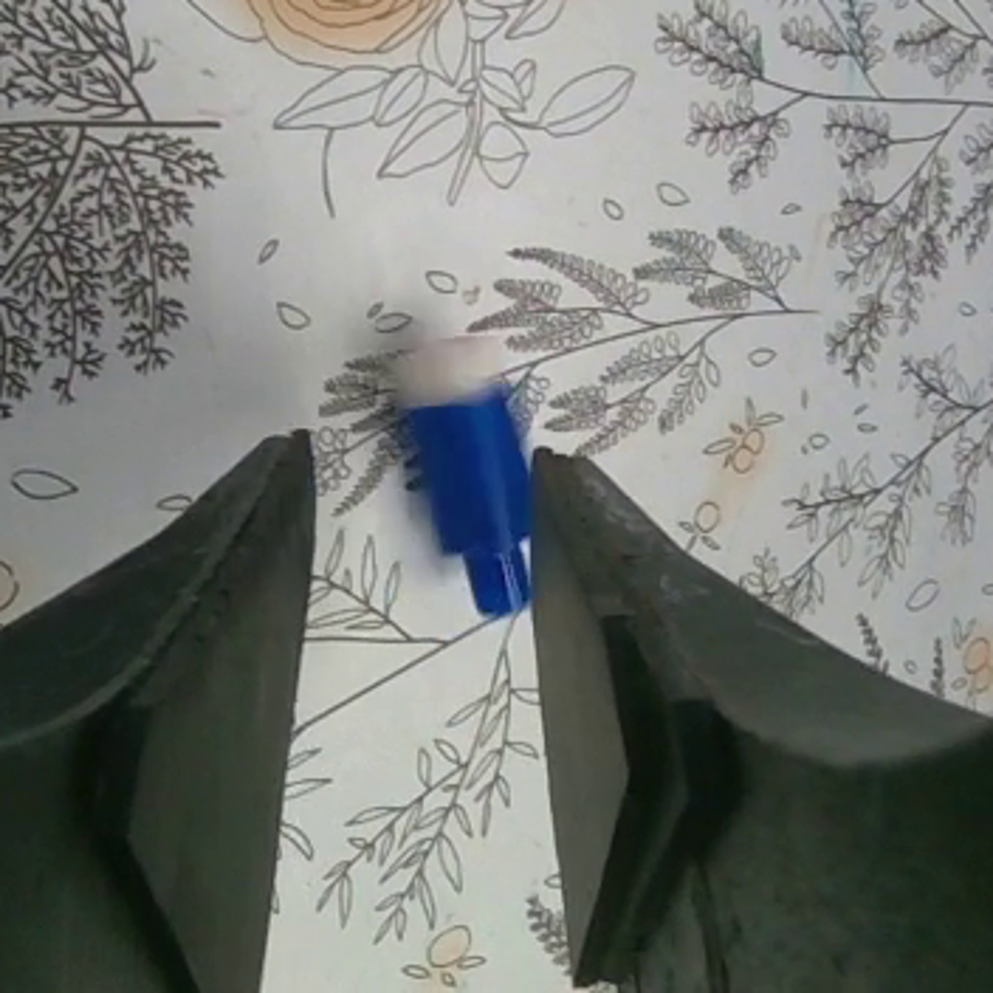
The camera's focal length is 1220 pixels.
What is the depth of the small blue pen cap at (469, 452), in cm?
18.6
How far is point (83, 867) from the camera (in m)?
0.061
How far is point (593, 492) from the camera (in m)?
0.125
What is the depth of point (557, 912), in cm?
20.7
